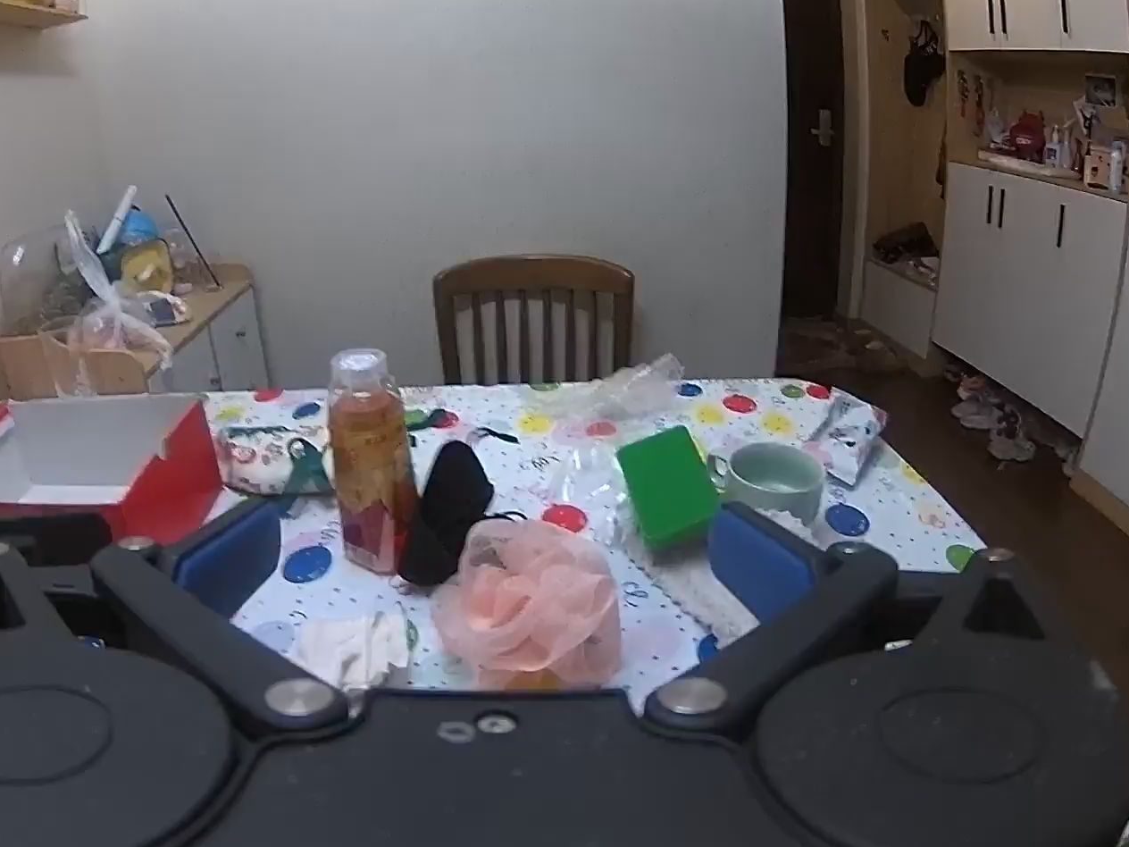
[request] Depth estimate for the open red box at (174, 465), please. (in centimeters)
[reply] 54.2 centimeters
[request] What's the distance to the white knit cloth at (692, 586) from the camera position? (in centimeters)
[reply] 48.1 centimeters
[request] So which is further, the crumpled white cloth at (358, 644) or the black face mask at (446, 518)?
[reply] The black face mask
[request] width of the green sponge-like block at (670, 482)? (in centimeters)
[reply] 6.6 centimeters
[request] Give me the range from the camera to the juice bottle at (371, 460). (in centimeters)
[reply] 49.0 centimeters
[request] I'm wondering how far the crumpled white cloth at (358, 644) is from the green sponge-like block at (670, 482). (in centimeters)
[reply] 27.3 centimeters
